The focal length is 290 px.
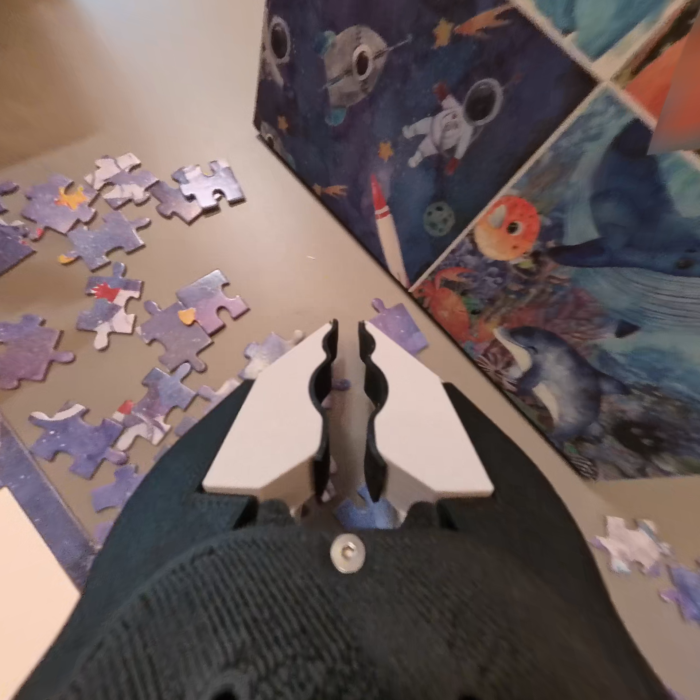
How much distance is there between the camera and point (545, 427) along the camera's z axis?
6.59 inches

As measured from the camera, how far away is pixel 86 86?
0.188m

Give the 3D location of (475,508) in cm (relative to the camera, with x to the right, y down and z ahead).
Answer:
(2.6, 3.3, 6.0)

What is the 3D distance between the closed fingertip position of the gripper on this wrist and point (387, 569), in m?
0.116

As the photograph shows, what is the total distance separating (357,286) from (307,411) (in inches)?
4.53

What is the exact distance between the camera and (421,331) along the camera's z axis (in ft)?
0.591

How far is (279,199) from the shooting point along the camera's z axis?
18.8 centimetres

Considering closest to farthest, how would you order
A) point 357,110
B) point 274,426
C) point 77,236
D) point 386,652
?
point 386,652
point 274,426
point 357,110
point 77,236

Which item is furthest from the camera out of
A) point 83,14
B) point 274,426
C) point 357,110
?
point 83,14

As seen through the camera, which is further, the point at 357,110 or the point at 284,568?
the point at 357,110

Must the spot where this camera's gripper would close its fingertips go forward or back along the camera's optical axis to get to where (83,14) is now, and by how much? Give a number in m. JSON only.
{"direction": "forward", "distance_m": 0.047}

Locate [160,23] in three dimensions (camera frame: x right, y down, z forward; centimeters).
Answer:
(-13.3, -23.0, 20.6)

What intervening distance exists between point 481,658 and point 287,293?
0.165 m

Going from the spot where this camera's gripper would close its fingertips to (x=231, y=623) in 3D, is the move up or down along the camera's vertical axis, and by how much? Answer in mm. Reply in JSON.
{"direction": "down", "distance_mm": 54}

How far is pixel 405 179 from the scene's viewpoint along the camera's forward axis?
0.147 metres

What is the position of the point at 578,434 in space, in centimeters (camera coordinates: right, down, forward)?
(12.2, 4.5, 15.7)

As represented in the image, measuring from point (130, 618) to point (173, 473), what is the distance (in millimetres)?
27

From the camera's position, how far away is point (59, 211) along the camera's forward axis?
0.168 metres

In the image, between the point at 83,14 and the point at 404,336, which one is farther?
the point at 83,14

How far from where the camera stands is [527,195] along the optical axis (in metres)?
0.120

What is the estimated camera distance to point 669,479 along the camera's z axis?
0.583 ft

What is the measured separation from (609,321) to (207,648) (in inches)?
6.38

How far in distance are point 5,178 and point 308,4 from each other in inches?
7.53

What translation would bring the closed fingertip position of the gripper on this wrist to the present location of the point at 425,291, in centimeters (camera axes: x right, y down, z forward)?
(4.4, -2.0, 2.0)

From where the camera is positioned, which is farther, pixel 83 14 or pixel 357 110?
pixel 83 14

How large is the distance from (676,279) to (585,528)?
140mm

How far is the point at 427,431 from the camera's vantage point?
77mm
